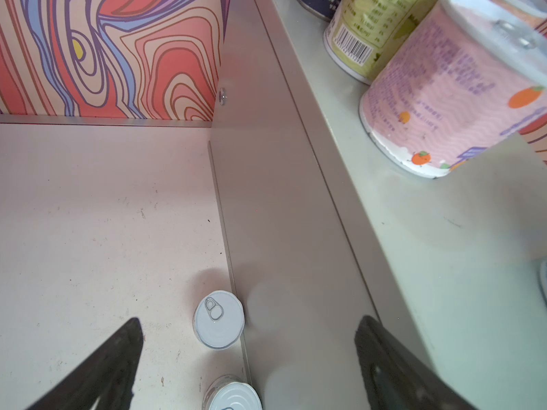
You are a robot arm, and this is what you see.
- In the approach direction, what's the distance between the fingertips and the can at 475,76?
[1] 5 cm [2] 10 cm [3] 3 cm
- 1
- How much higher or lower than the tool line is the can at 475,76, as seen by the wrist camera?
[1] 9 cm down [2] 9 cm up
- 2
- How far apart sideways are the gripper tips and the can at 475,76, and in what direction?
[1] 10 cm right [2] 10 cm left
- 1
